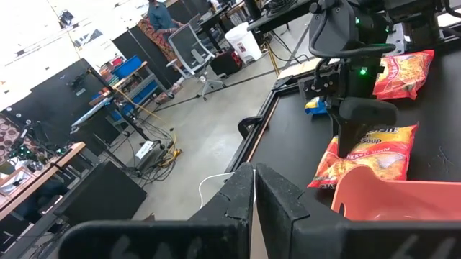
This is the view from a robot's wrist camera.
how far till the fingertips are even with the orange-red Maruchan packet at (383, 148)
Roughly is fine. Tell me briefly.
Still 21 centimeters.
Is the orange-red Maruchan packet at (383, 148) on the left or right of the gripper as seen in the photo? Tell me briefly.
right
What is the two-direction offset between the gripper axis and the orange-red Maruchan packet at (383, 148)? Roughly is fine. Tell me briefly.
The gripper should go 21 centimeters right and 8 centimeters down.
